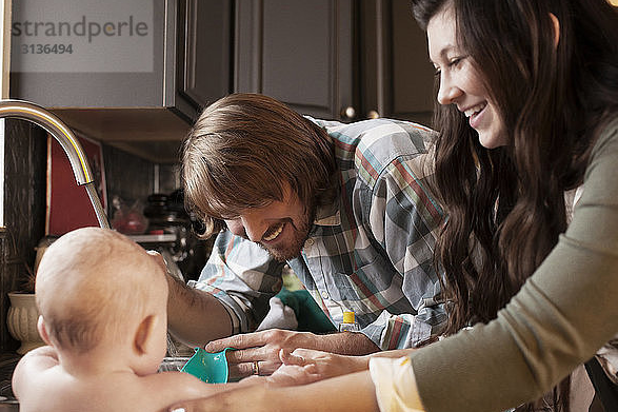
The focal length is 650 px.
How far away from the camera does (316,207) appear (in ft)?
4.09

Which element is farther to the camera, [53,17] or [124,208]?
[124,208]

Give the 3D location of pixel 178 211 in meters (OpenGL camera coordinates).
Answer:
(-0.44, -0.02, -2.19)

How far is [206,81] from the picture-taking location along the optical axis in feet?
6.03

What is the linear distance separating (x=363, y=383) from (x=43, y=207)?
49.3 inches

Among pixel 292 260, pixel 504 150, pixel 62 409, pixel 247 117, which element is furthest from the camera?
pixel 292 260

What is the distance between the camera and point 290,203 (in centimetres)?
118

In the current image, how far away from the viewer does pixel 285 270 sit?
2.15m

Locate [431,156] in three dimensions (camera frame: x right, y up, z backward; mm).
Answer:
(212, 86, -1134)

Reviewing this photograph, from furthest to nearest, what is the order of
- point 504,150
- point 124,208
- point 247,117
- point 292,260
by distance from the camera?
point 124,208 → point 292,260 → point 247,117 → point 504,150

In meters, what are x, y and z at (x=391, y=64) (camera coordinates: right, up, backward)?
(0.28, 0.49, -2.25)

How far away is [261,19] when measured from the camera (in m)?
2.14

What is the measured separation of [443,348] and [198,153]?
0.65 meters

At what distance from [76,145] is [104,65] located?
515 mm

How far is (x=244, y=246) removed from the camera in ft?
4.85

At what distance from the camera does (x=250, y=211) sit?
1131mm

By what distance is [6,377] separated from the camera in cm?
117

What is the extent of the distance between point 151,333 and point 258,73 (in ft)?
5.19

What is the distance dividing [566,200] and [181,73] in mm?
1012

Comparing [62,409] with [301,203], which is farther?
[301,203]

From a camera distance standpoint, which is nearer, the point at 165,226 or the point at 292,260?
the point at 292,260

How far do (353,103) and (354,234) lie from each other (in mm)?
1040

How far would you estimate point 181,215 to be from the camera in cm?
219
